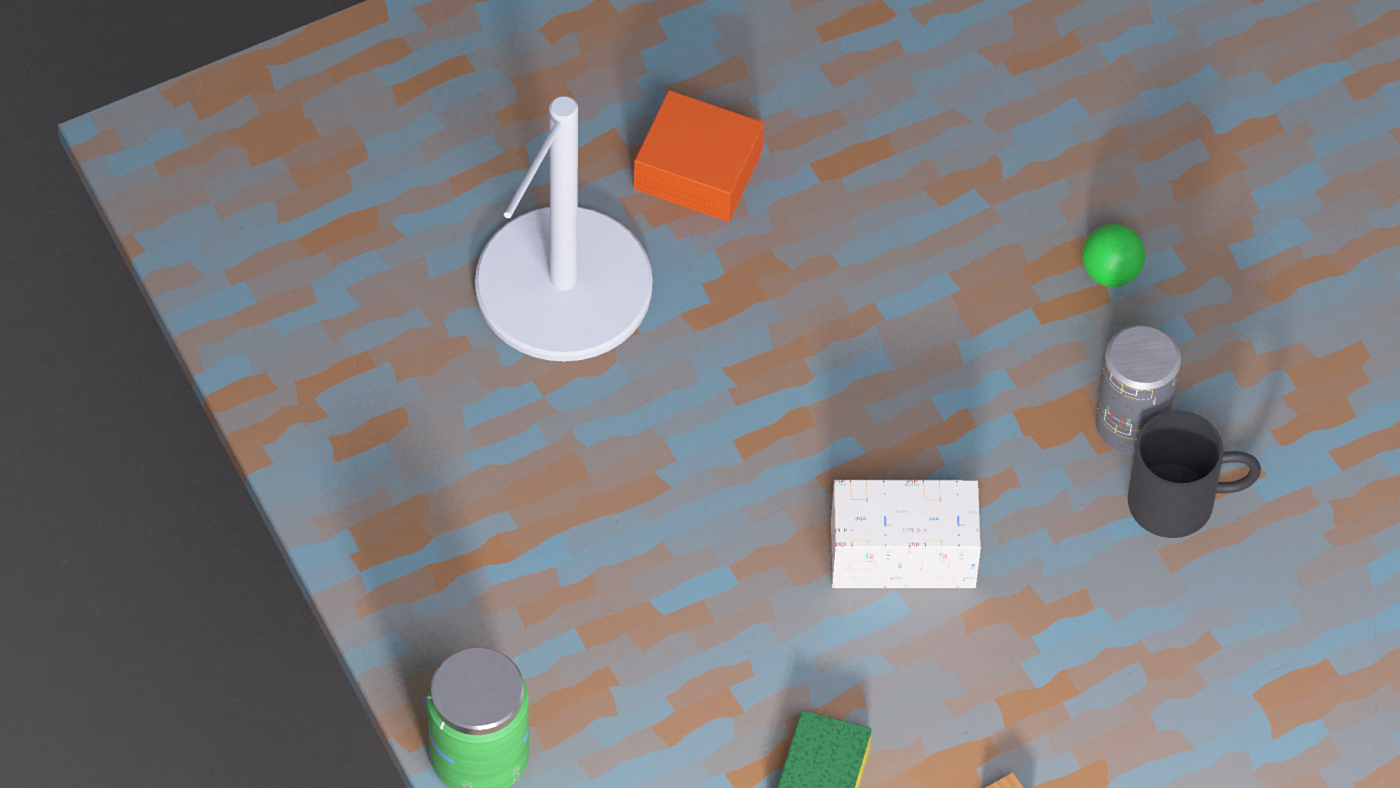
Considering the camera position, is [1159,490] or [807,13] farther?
[807,13]

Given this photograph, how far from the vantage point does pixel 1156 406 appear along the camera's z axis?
5.187 metres

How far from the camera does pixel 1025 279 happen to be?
17.554ft

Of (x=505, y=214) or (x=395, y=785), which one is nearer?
(x=505, y=214)

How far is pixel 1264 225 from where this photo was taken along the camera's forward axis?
5385mm

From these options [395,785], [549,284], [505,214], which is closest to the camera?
[505,214]

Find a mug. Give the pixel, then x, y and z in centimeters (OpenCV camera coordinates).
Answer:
(1181, 473), at (42.7, 7.0, 524.6)

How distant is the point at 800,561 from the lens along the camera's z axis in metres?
5.198

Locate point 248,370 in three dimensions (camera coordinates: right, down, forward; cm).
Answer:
(-40.3, -2.1, 528.6)

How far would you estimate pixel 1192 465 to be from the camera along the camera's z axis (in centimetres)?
524.1

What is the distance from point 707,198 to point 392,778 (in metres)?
0.991

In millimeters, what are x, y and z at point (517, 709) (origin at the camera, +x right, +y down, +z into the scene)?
(-154, 265, 4979)

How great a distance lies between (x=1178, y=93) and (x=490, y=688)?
3.075ft

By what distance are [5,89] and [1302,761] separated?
2016mm

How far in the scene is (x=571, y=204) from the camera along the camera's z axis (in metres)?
5.199

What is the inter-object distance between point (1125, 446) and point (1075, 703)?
0.833 feet

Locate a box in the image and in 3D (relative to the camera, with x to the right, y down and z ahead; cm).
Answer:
(905,533), at (17.8, 12.1, 512.9)

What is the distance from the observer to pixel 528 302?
5.312 m

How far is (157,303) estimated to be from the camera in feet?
17.454
